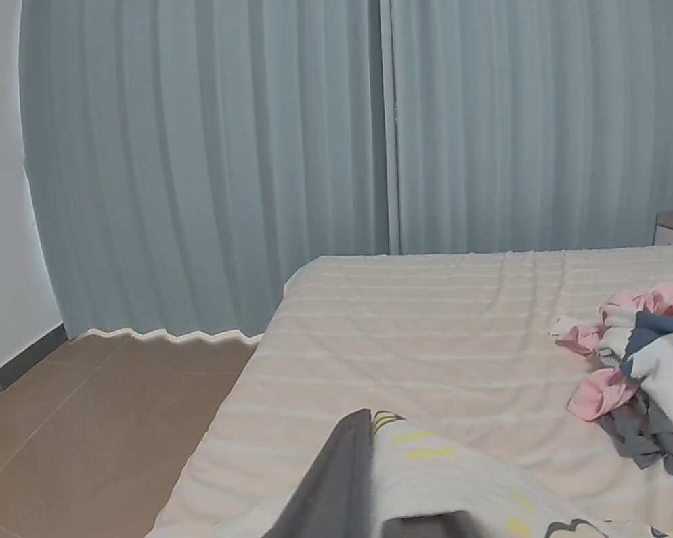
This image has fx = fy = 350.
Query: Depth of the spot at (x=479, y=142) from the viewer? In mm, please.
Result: In camera coordinates, the spot at (x=479, y=142) has a depth of 1193 mm.
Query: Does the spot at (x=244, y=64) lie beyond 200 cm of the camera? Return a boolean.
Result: false
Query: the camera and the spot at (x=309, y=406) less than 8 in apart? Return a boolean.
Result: false
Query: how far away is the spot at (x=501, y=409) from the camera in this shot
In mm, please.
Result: From the viewpoint of this photo, the spot at (x=501, y=409) is 448 mm away.
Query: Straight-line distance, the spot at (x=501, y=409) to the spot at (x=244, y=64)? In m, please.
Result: Measured point to point, the spot at (x=501, y=409) and the spot at (x=244, y=64) are 1.307 m apart.
